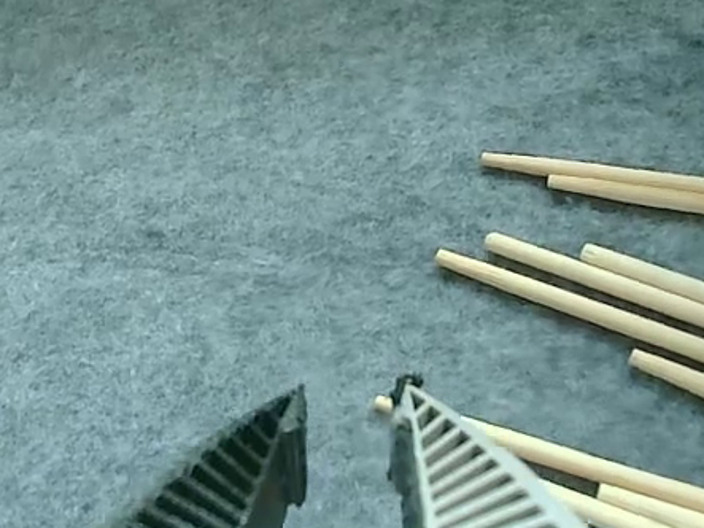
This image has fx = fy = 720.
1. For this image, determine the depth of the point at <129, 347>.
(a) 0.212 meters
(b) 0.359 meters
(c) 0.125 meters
a
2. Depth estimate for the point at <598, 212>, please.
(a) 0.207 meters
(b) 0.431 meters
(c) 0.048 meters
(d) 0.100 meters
a
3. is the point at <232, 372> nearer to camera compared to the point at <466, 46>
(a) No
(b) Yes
b
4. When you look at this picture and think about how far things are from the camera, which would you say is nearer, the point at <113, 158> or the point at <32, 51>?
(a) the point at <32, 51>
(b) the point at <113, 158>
b
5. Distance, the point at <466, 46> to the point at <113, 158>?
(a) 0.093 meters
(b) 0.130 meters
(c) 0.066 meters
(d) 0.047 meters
b
